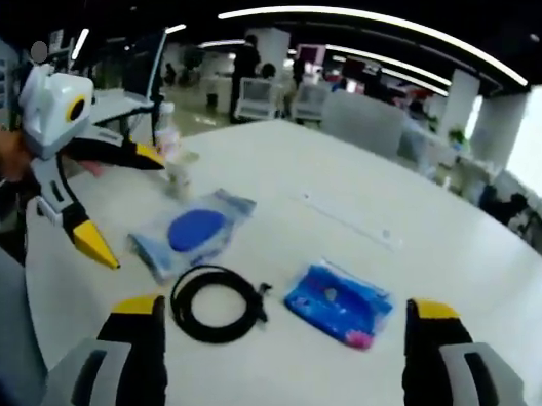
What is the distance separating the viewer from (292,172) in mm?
588

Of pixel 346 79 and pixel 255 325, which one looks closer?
pixel 255 325

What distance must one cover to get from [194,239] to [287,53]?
18.463ft

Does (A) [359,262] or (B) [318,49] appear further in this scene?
(B) [318,49]

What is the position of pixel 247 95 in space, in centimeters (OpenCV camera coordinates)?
(-29.8, -133.2, 247.0)

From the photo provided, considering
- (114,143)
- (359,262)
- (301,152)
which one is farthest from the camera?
(301,152)

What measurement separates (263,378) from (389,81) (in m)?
5.822

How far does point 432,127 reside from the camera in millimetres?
3972

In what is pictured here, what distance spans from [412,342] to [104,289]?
1.124 ft

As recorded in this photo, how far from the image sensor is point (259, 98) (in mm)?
2440

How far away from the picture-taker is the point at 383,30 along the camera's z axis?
3231mm

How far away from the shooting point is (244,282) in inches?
10.73

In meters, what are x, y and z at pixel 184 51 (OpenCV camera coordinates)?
(-2.193, -3.727, 4.113)

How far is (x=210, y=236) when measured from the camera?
34.3cm

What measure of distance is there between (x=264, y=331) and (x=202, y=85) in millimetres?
5134

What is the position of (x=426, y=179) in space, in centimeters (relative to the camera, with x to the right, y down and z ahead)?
(66.2, -10.1, 75.6)

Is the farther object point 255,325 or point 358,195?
point 358,195

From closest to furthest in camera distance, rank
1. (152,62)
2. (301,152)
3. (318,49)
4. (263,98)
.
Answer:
(152,62), (301,152), (263,98), (318,49)

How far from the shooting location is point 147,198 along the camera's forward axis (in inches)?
16.05

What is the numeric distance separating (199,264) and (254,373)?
16.9cm

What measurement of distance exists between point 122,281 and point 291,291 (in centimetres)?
24.1

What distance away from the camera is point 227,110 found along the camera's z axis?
396.5 cm

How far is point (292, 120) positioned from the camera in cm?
265.9
